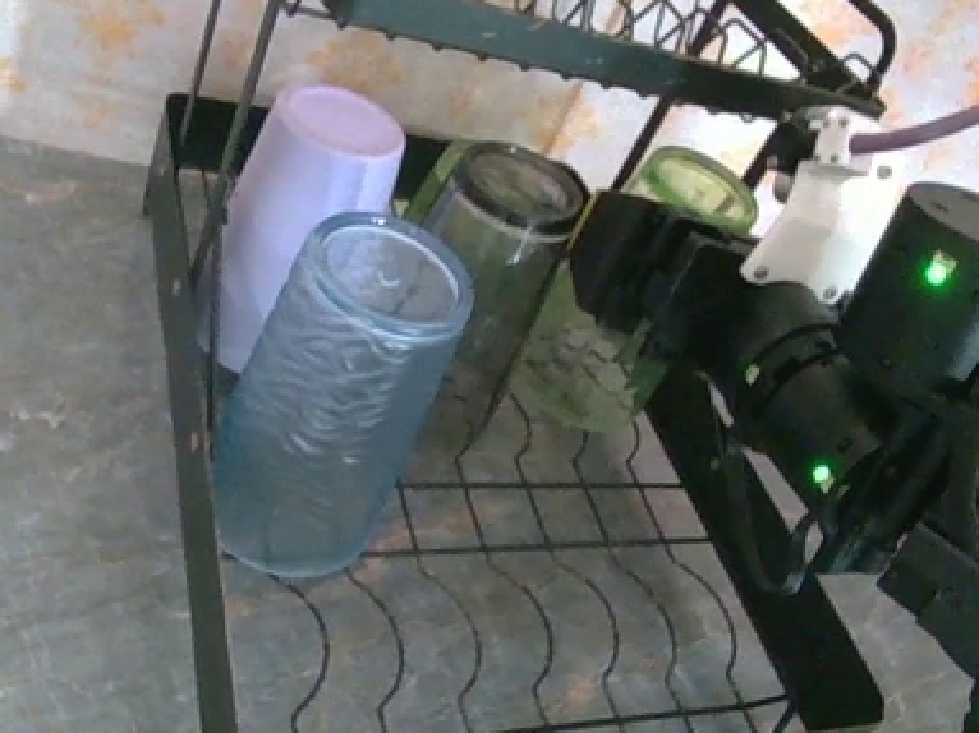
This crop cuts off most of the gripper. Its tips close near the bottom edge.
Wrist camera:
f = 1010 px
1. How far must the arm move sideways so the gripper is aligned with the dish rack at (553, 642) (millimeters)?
37 millimeters right
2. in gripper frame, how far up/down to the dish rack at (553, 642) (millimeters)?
251 millimeters down
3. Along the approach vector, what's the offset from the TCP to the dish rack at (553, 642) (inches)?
10.9 inches
